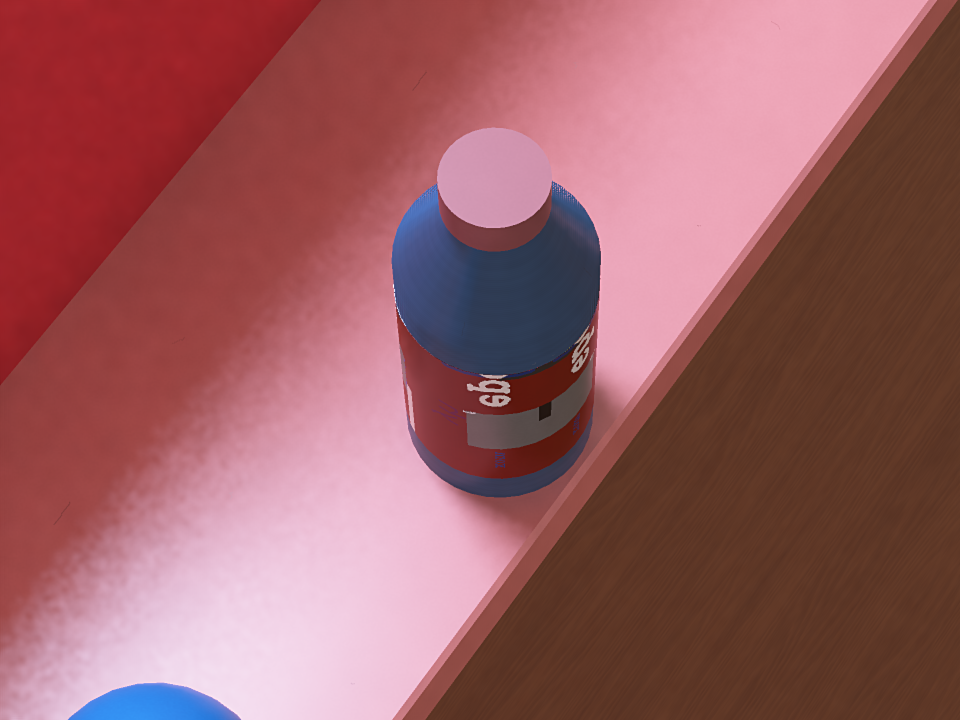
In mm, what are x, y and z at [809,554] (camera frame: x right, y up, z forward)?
(205, -121, 1676)

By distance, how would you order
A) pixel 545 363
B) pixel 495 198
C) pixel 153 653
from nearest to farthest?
pixel 495 198 < pixel 545 363 < pixel 153 653

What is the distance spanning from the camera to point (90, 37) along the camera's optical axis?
0.771 metres

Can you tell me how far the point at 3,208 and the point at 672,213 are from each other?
0.712ft

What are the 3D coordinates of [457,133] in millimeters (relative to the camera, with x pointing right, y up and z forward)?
(-7, 74, 880)

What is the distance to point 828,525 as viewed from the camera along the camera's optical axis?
5.524 feet

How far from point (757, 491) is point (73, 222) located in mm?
926

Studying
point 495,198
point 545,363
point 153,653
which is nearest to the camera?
point 495,198

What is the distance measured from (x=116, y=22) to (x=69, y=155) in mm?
45

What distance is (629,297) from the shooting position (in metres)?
0.853

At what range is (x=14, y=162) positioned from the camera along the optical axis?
771mm

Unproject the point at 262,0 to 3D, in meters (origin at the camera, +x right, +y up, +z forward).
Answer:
(-0.069, 0.115, 0.861)

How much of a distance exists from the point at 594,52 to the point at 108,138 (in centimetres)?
17.2

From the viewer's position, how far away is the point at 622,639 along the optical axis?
1654mm

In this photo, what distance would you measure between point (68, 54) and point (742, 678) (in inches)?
37.86

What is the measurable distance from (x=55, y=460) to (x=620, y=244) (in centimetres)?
19.1

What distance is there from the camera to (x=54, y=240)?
822 mm

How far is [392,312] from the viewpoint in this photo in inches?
33.55

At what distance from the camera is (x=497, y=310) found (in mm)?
723

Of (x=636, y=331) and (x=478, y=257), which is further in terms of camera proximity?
(x=636, y=331)

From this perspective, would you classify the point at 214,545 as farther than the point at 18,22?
Yes

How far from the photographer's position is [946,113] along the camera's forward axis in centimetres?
181.0
